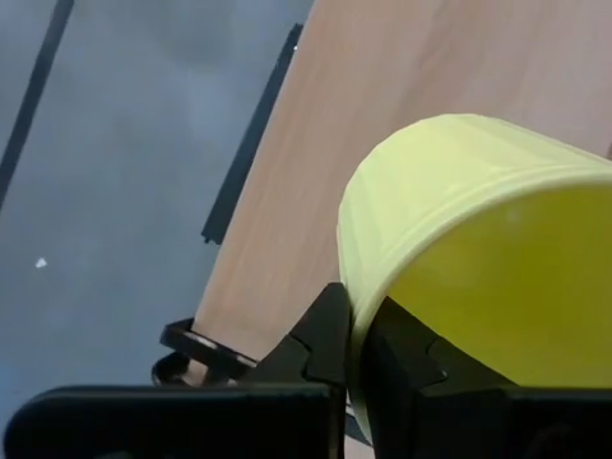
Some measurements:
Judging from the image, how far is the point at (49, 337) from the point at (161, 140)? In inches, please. 30.6 inches
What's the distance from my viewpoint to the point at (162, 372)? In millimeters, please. 425 millimeters
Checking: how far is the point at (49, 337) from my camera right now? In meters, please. 1.432 meters
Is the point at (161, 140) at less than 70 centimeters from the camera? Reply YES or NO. NO
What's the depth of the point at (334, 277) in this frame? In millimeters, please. 258 millimeters
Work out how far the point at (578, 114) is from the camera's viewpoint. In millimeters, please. 229 millimeters
